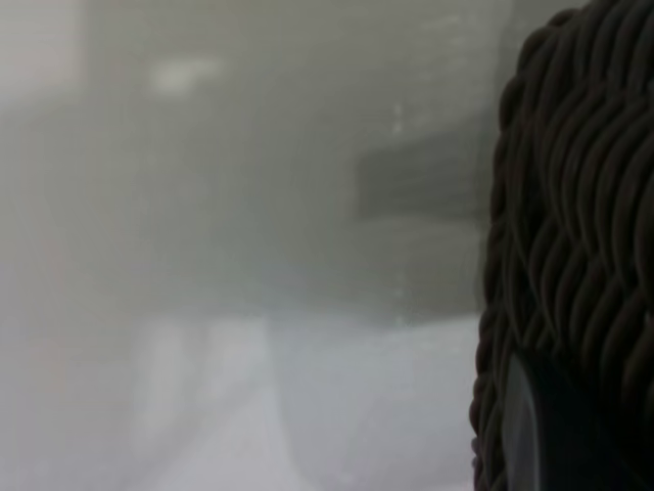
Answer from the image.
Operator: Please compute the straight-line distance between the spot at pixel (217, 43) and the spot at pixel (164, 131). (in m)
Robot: Straight line: 0.030 m.
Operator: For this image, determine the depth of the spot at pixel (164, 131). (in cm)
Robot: About 18.4 cm.
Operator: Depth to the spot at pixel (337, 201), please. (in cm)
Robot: I'd say 20.8 cm.
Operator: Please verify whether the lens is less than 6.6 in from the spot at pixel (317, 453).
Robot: no
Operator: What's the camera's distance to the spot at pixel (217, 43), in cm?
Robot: The camera is 18.1 cm from the spot at pixel (217, 43).
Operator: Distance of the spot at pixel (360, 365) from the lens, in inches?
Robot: Approximately 9.1 in.
